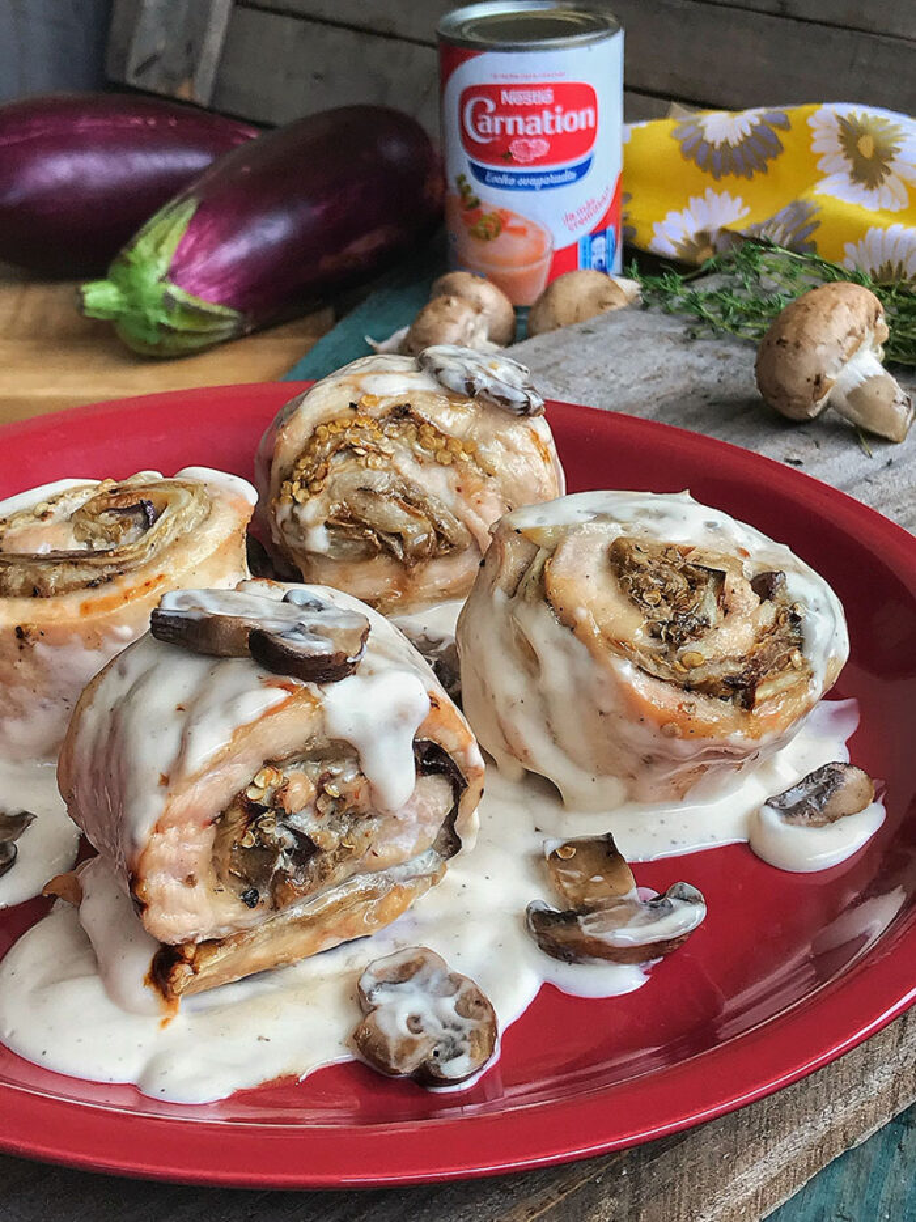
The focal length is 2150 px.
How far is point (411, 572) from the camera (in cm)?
54.8
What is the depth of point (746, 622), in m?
0.480
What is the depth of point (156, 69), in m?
1.142
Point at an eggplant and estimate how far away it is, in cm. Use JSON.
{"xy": [274, 229], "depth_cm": 85.4}
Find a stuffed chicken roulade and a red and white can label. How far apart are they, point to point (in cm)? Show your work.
Stuffed chicken roulade: pixel (267, 777), depth ≈ 43.2 cm
Red and white can label: pixel (534, 162), depth ≈ 78.3 cm
Offset in the image plane ≈ 20.7 cm
Depth offset = 78.3 − 43.2 = 35.1 cm
Distance = √(offset in the image plane² + depth offset²) = √(20.7² + 35.1²) = 40.7 cm
